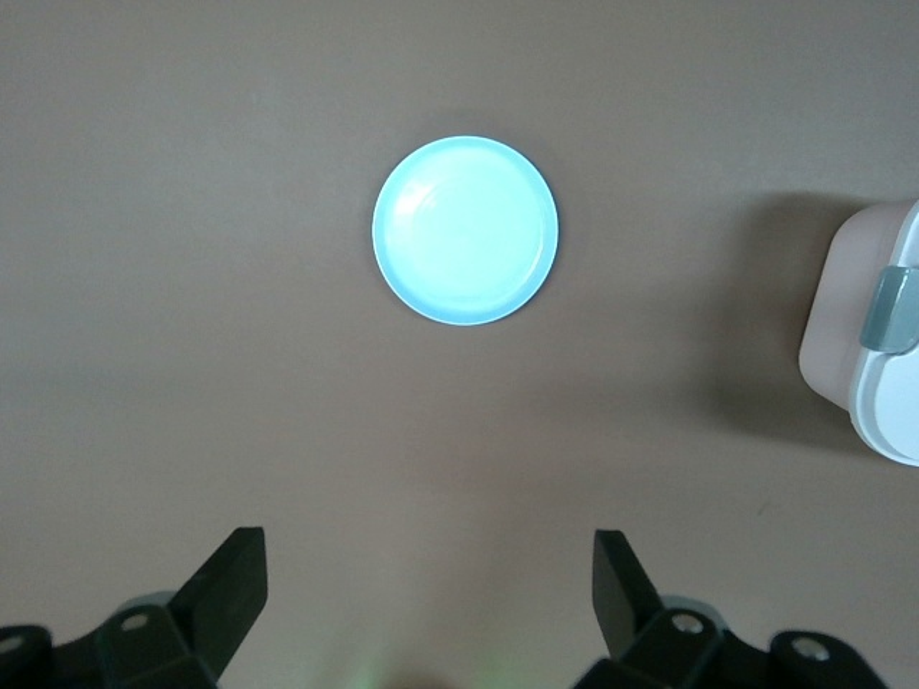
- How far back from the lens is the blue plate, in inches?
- 22 inches
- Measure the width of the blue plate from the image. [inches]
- 7 inches
